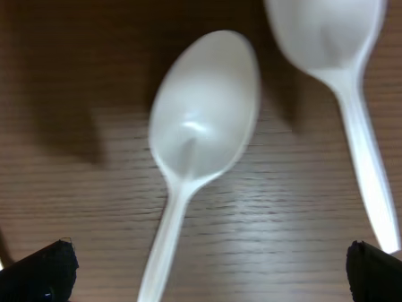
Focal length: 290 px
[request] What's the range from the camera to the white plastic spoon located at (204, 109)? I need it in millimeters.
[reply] 109 millimeters.
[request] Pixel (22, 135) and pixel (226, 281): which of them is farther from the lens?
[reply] Pixel (226, 281).
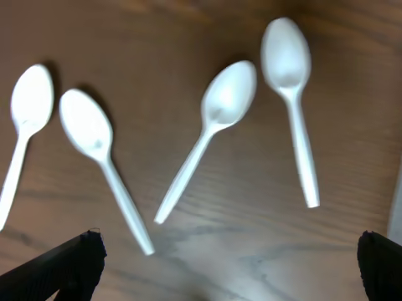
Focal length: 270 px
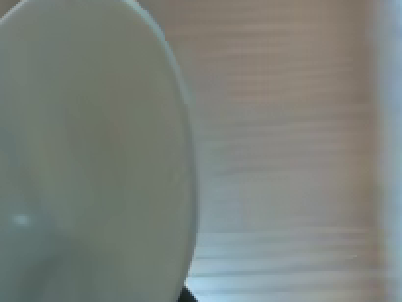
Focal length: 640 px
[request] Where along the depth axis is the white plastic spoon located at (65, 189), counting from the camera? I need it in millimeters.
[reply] 80 millimeters.
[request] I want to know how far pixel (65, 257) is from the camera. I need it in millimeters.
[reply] 84 millimeters.
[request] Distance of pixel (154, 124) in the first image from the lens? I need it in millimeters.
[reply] 113 millimeters.
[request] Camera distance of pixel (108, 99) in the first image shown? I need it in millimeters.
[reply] 117 millimeters.
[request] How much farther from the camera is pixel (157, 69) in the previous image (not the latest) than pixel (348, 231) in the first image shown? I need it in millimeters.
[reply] 105 millimeters.
